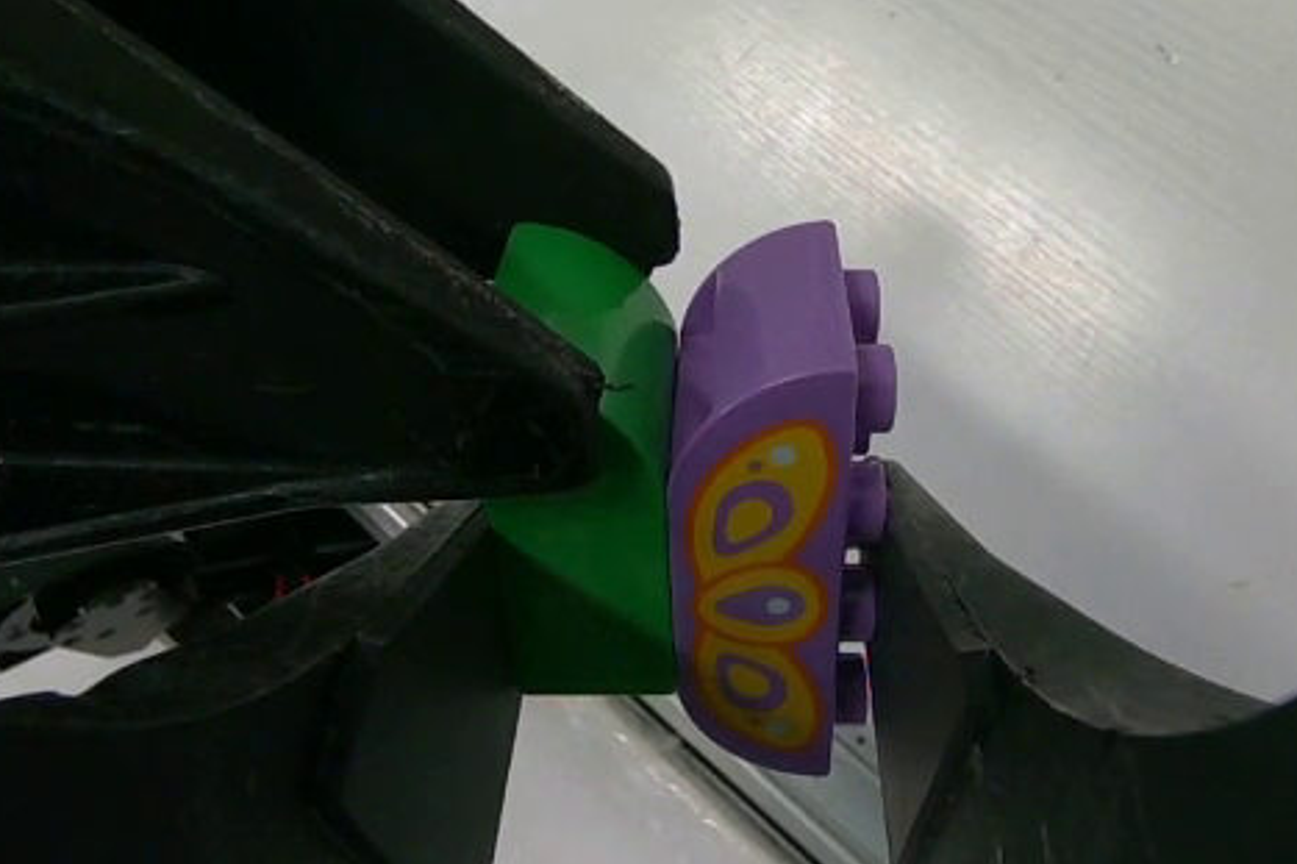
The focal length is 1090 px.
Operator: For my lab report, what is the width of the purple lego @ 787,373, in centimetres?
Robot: approx. 2.4 cm
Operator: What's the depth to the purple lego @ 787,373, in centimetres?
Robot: approx. 11.0 cm
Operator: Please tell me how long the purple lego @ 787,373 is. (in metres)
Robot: approx. 0.065 m
